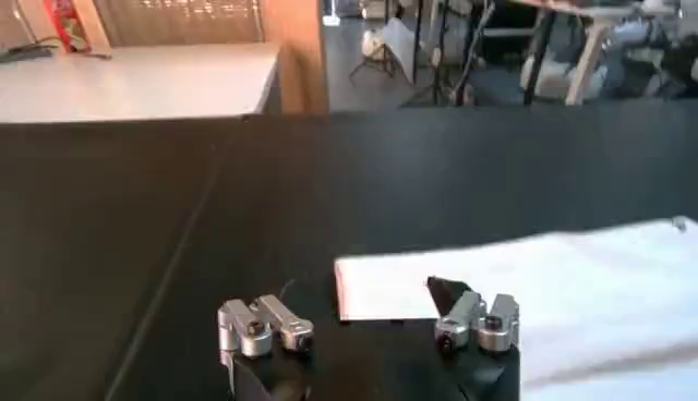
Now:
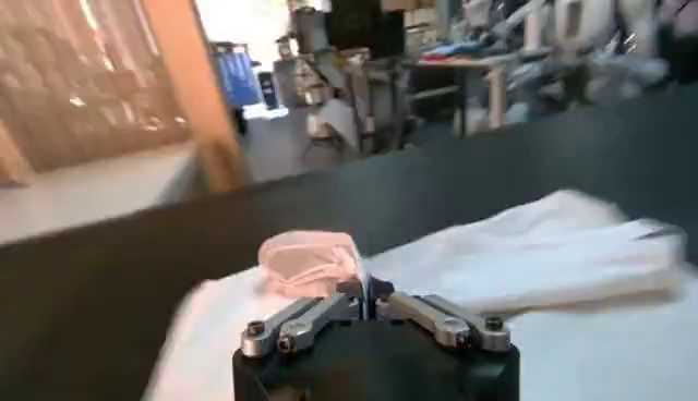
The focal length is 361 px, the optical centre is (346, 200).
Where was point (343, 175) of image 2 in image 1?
[455, 122]
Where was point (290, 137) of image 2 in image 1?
[341, 52]
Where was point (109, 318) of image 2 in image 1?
[252, 224]
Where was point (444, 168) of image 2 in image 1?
[568, 138]
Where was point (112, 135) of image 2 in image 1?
[189, 20]
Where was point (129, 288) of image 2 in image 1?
[261, 197]
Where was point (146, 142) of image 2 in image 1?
[222, 34]
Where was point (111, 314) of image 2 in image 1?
[253, 220]
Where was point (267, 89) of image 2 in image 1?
out of view
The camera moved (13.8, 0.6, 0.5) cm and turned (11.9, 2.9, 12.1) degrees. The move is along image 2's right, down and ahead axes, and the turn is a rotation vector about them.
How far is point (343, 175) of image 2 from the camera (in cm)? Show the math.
Same point in image 1: (455, 122)
Lens distortion: small
Corrected for the turn = (455, 122) rotated by (-11.9, -2.9, -12.1) degrees = (422, 180)
Shift in x = 422 - 343 = 79 px
Pixels from centre = 422 - 346 = 76 px
Depth = (focal length * move right - pixels from centre * move ahead) / shift = (361 * 13.8 - 76 * 0.5) / 79 = (4981.8 - 38) / 79 = 4943.8 / 79 = 62.6 cm
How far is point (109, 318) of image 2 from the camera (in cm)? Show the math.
Same point in image 1: (252, 224)
Lens distortion: small
Corrected for the turn = (252, 224) rotated by (-11.9, -2.9, -12.1) degrees = (244, 325)
Shift in x = 244 - 109 = 135 px
Pixels from centre = 244 - 346 = -102 px
Depth = (focal length * move right - pixels from centre * move ahead) / shift = (361 * 13.8 - (-102) * 0.5) / 135 = (4981.8 - (-51)) / 135 = 5032.8 / 135 = 37.3 cm
